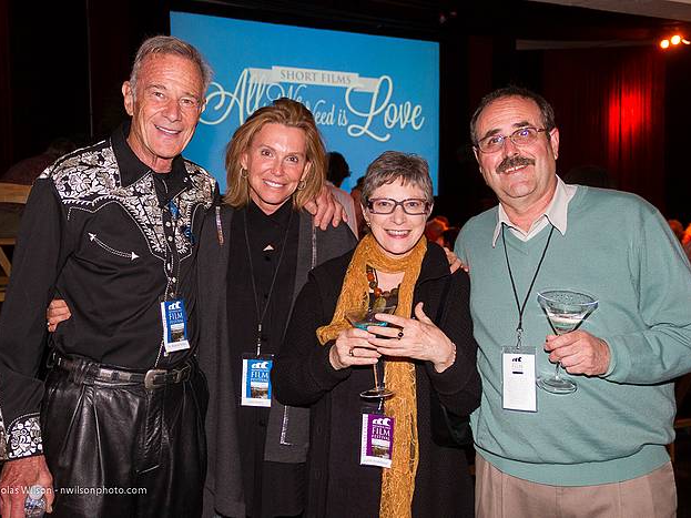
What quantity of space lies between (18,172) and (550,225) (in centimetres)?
544

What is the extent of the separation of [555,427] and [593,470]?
18 cm

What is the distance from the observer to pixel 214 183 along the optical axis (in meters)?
2.96

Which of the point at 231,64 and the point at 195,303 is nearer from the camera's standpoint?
the point at 195,303

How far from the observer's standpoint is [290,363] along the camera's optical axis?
2.45m

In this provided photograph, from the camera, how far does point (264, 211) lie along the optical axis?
9.48ft

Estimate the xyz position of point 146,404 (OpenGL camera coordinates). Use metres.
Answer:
(-0.66, -0.49, -2.43)

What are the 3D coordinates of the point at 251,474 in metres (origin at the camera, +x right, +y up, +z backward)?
(-0.35, -0.80, -2.70)

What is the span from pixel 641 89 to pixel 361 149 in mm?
8432

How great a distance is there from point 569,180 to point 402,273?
3.09 metres

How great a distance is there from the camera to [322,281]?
8.41ft

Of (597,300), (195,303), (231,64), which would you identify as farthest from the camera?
(231,64)

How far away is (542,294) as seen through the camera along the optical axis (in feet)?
7.31

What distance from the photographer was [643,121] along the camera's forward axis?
50.0 ft

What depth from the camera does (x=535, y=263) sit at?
2.38 m

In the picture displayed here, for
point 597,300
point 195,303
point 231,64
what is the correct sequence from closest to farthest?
1. point 597,300
2. point 195,303
3. point 231,64

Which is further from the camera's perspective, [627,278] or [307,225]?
[307,225]

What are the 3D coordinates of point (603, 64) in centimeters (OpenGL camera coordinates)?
(557, 418, -1563)

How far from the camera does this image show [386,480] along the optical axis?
7.86 ft

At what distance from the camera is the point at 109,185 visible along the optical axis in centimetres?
244

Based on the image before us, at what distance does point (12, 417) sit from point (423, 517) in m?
1.36

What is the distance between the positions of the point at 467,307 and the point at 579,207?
0.50 meters

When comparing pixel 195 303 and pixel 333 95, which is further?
pixel 333 95
